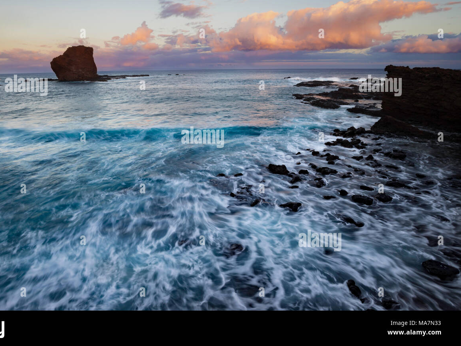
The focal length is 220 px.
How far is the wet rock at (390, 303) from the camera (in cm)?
415.6
